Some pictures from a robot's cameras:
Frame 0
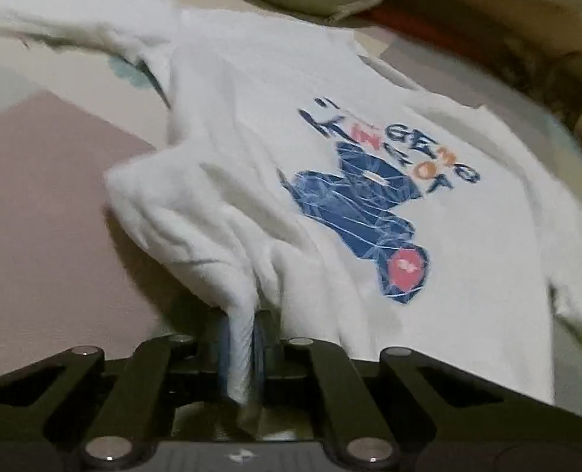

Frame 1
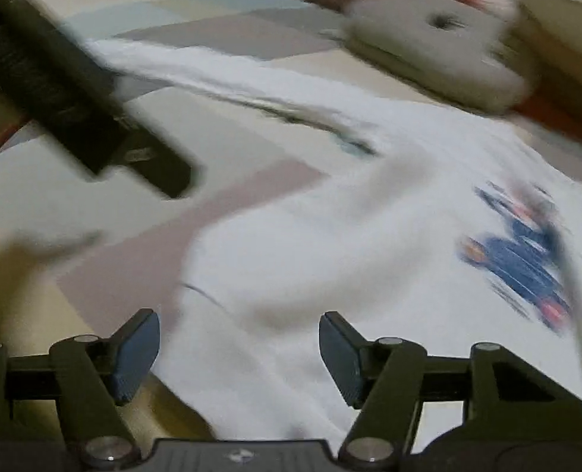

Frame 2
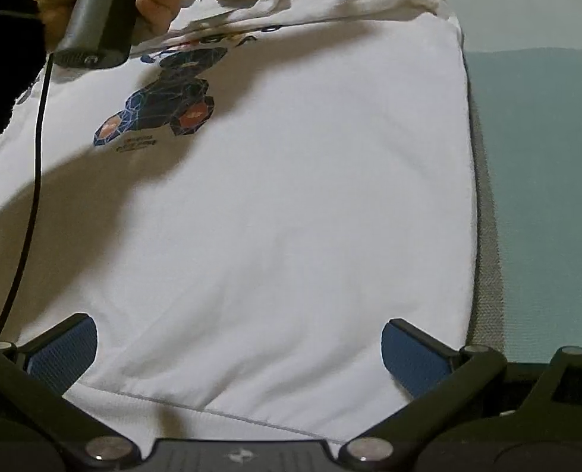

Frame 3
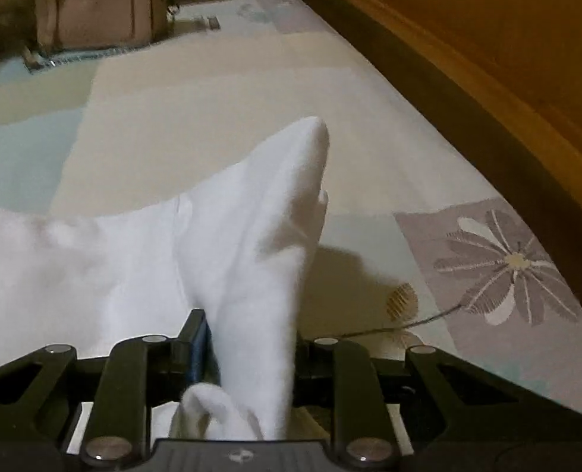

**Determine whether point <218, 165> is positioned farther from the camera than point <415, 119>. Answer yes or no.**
no

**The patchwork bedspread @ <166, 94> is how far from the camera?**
41.4 cm

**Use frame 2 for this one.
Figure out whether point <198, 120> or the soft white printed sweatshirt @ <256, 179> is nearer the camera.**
the soft white printed sweatshirt @ <256, 179>

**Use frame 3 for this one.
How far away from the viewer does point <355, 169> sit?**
31.5 cm

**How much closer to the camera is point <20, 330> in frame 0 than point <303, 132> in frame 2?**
10.3 cm

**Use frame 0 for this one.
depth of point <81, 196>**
20.5 cm

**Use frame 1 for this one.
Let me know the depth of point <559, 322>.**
27.7 cm

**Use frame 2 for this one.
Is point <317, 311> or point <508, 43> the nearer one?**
point <317, 311>

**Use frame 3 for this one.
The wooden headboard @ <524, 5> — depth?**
24.3 cm

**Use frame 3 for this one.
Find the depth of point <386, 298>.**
22.8 cm

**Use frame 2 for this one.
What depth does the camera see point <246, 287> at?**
19.8 cm

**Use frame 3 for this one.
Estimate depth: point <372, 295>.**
23.0 cm

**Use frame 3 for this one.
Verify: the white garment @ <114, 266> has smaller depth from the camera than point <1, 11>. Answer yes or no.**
yes

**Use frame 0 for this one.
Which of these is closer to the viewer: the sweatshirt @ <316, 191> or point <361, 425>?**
point <361, 425>

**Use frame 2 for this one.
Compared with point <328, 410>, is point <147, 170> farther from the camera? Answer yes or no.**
yes

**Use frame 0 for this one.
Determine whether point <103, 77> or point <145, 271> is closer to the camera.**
point <145, 271>

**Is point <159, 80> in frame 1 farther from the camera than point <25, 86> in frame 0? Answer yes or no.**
yes

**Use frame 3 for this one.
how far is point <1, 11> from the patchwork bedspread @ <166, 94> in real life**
47.5 cm

